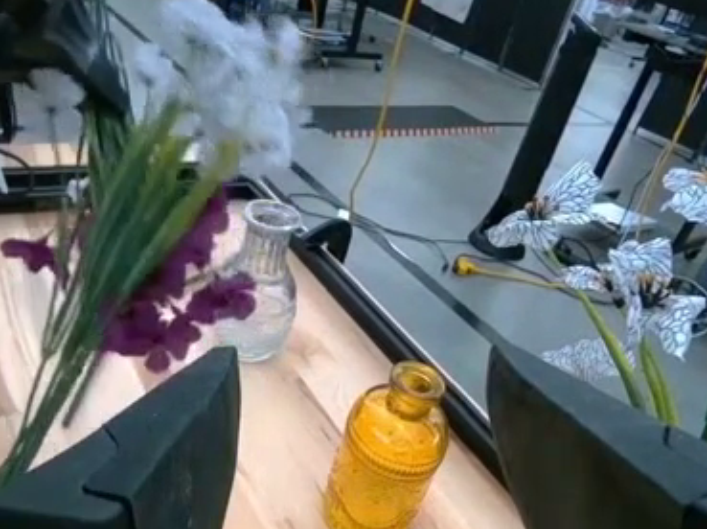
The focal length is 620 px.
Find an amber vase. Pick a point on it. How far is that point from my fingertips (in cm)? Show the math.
Where the fingertips would meet: pixel (367, 373), depth ≈ 10.9 cm
Amber vase: pixel (395, 441), depth ≈ 38.1 cm
Ahead = object depth - fingertip depth = 38.1 - 10.9 = 27.2 cm
Right of the fingertips ≈ 4.4 cm
Down from the fingertips ≈ 8.8 cm
Straight-line distance = √(ahead² + right² + down²) = √(27.2² + 4.4² + 8.8²) = 28.9 cm
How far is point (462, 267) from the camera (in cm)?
262.4
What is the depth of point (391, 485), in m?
0.387
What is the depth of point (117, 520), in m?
0.055
